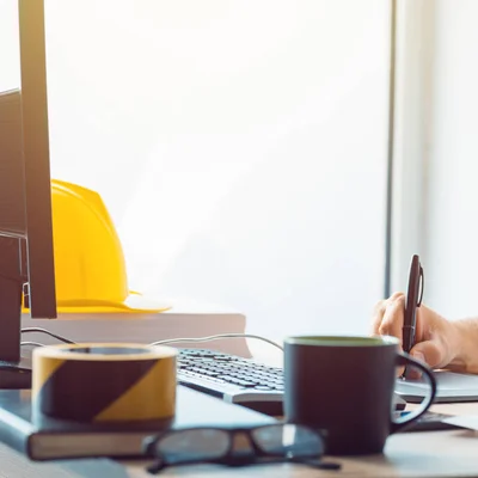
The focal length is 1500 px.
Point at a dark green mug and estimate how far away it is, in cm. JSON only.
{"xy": [348, 390], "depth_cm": 105.8}
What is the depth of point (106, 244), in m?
1.954
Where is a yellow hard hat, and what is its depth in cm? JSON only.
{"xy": [90, 256], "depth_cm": 192.9}
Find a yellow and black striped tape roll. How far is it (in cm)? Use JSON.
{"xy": [105, 381], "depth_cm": 106.9}
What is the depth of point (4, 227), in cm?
138.1
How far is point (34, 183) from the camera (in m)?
1.292
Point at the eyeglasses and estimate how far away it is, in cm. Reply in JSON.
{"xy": [238, 447], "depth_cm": 102.9}
